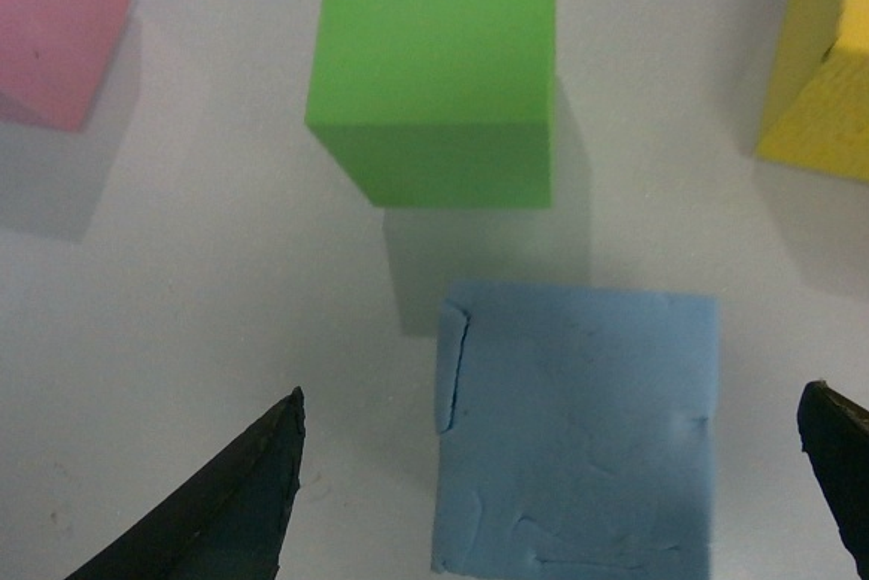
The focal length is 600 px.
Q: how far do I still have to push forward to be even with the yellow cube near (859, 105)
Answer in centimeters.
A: Approximately 8.3 cm.
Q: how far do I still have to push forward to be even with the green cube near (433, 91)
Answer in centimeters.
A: Approximately 7.7 cm.
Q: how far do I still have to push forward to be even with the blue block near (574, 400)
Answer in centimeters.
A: Approximately 1.4 cm.
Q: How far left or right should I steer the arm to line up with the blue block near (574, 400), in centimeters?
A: From here, 1.1 cm right.
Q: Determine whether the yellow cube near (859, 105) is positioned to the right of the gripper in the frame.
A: yes
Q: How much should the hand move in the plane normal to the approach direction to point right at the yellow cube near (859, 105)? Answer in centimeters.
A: It's 9.4 cm right and 2.9 cm up.
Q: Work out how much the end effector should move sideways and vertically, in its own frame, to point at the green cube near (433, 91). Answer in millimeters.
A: Move 19 mm left and 33 mm up.
